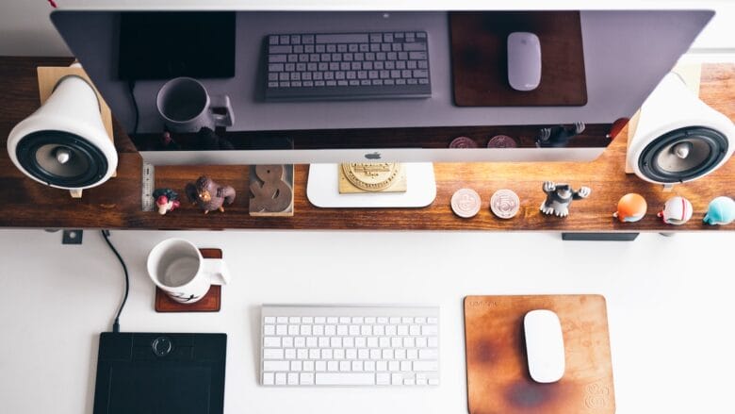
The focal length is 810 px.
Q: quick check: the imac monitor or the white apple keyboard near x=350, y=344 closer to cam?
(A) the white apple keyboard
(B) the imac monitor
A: B
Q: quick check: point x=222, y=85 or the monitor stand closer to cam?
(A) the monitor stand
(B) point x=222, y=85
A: B
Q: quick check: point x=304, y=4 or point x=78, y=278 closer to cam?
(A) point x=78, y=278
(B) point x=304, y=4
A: B
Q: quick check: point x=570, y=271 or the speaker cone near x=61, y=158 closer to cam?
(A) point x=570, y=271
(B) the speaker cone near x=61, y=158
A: B
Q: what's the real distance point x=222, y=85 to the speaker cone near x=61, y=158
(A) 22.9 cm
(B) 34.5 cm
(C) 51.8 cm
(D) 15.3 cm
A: A
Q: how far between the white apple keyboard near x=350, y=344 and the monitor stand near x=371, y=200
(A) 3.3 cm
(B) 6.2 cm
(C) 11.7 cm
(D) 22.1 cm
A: D
